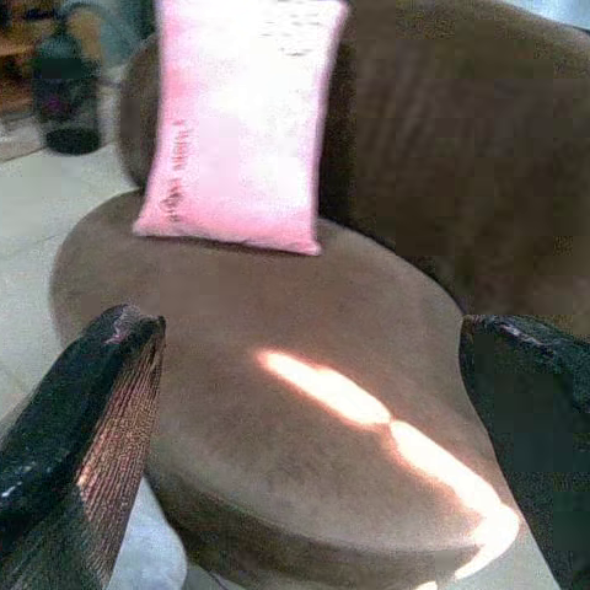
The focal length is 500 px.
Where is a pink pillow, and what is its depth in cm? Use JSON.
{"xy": [246, 64], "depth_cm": 66.2}
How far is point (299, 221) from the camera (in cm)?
71.6
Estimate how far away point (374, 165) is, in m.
0.791
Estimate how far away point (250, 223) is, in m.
0.693
